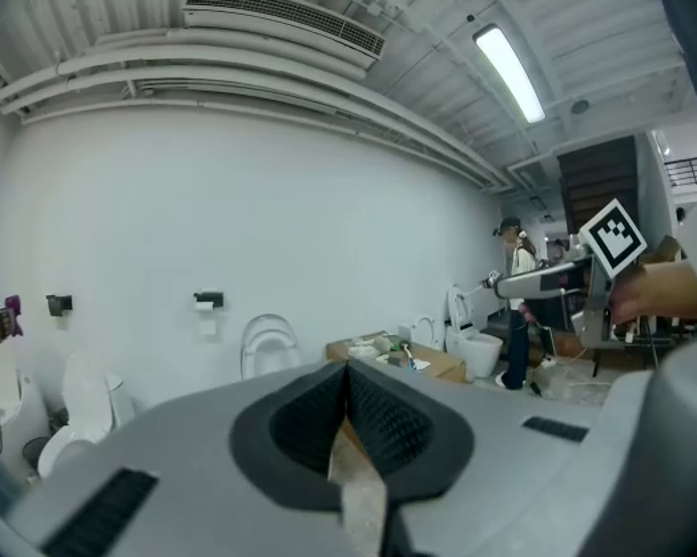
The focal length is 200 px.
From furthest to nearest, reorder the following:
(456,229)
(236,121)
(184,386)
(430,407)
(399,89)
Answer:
(456,229) → (399,89) → (236,121) → (184,386) → (430,407)

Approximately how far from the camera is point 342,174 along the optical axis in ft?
5.181

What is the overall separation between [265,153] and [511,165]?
3.162 metres

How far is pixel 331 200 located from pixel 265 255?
689mm

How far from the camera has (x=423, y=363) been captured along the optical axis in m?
1.113

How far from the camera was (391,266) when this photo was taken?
183.6 cm

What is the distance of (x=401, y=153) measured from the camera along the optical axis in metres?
1.945

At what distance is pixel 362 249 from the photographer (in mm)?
1674

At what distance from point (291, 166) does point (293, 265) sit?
0.760 metres

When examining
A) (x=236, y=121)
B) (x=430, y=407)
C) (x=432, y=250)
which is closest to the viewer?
(x=430, y=407)

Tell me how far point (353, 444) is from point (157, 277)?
172.8cm

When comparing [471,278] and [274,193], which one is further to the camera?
[471,278]

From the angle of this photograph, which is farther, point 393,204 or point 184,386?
point 393,204

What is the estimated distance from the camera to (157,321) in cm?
94.3

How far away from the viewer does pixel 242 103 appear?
42.98 inches

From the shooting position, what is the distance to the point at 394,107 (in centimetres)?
126.4

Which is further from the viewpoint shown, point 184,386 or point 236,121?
point 236,121

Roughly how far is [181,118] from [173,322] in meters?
1.435

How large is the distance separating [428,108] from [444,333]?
8.189 feet

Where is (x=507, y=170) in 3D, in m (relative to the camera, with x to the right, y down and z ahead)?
(2.386, -1.557, 2.305)

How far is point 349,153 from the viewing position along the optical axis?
161.6 cm

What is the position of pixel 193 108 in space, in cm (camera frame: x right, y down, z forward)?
(-115.1, -125.3, 95.1)

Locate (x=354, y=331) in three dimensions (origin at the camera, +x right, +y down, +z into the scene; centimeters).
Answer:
(5.0, 44.1, 163.7)
